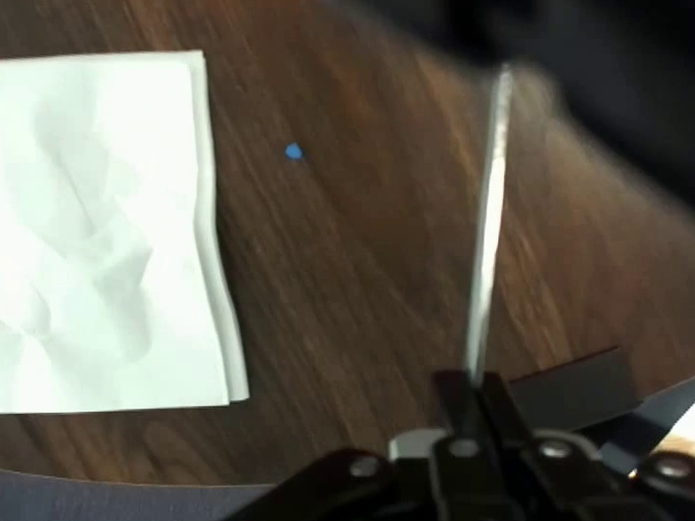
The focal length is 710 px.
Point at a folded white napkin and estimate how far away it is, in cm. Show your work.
Location: (40, 234)
Edge pixels: (23, 59), (39, 414)
Size in the image = √((39 - 23)² + (414 - 59)²) = 355 px
Actual size ≈ 12.1 cm
Depth = focal length · actual size / size in the image = 710 · 12.1 / 355 = 24.2 cm
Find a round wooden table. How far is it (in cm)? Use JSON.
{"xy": [351, 303], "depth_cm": 24.7}
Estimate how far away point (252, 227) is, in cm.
23.8
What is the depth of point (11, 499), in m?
1.022
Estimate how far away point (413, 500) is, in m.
0.123
